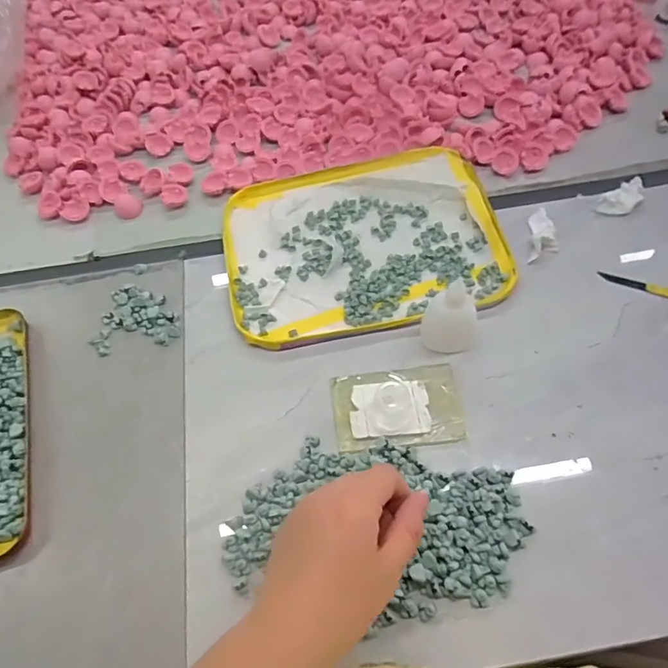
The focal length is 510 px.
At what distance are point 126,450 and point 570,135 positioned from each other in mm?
577

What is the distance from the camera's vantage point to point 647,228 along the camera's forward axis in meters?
0.552

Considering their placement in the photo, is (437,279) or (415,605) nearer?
(415,605)

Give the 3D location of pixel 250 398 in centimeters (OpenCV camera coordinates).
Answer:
(-7.5, 5.7, 45.6)

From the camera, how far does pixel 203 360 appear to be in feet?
1.563

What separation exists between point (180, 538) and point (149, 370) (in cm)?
15.5

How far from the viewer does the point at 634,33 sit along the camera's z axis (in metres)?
0.679

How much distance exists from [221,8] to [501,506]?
778 mm

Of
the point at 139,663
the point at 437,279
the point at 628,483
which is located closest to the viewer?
the point at 139,663

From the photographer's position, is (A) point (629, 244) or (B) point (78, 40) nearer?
(A) point (629, 244)

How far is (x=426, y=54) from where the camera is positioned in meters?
0.679

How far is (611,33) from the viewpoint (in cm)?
67.4

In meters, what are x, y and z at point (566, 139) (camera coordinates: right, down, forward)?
(0.266, -0.224, 0.588)

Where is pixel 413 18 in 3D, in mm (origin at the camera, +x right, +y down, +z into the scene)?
(112, -440, 715)

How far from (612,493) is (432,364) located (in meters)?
0.172

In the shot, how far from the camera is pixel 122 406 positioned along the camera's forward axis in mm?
457

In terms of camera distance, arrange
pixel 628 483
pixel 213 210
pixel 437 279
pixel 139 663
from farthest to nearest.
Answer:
pixel 213 210 > pixel 437 279 > pixel 628 483 > pixel 139 663

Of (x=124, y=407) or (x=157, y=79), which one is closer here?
(x=124, y=407)

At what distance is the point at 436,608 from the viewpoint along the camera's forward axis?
1.190 feet

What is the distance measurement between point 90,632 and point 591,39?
836 millimetres

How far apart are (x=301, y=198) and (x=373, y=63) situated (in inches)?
9.52

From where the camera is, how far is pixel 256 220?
550 mm

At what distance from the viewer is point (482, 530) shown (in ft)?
1.253
